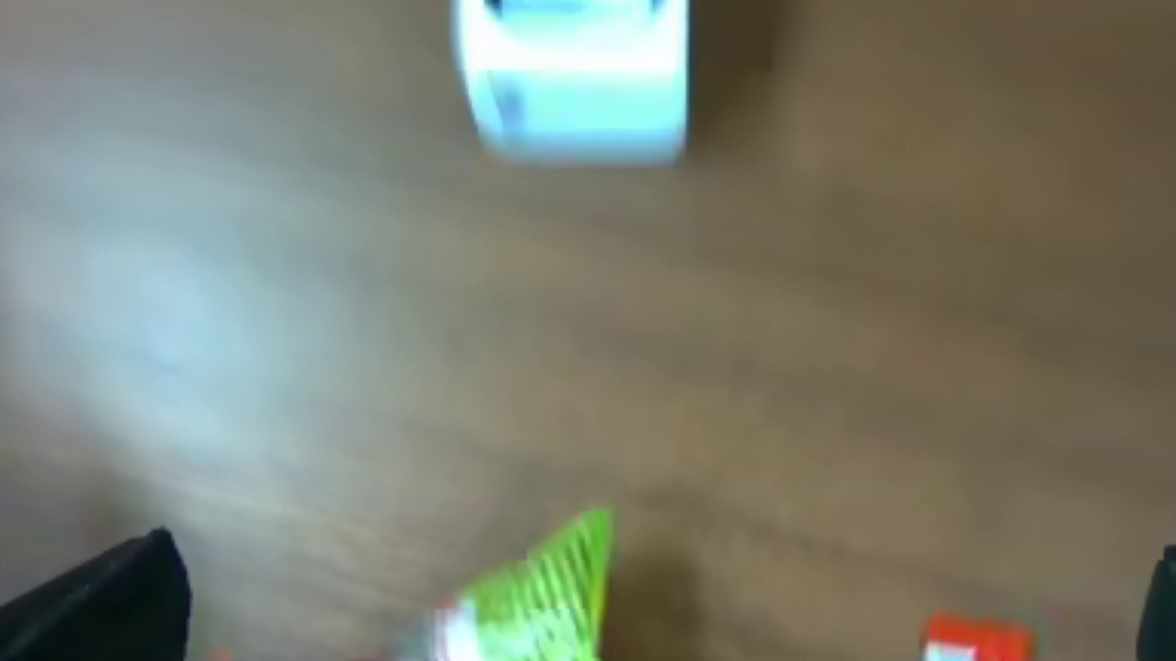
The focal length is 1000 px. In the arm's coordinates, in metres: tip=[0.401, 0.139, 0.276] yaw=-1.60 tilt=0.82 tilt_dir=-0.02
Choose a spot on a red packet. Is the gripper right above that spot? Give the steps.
Red packet: at (975, 647)
Where the gripper would land: (680, 622)
Error right in the image ~ 0.103 m
Error up in the image ~ -0.009 m
Image right, in the arm's axes = (cos(yaw), sin(yaw)) = (cos(-1.60), sin(-1.60)) = (-0.029, -1.000)
Image up, in the arm's axes = (-sin(yaw), cos(yaw)) = (1.000, -0.029)
Move = error right * image right + error up * image up = 0.103 * (-0.029, -1.000) + (-0.009) * (1.000, -0.029) = (-0.012, -0.103) m
Target = tip + move = (0.401, 0.139) + (-0.012, -0.103) = (0.389, 0.036) m
Distance to move = sqrt((-0.012)**2 + (-0.103)**2) = 0.104 m
Lined up (within 0.02 m)? 0.104 >= 0.02, so no
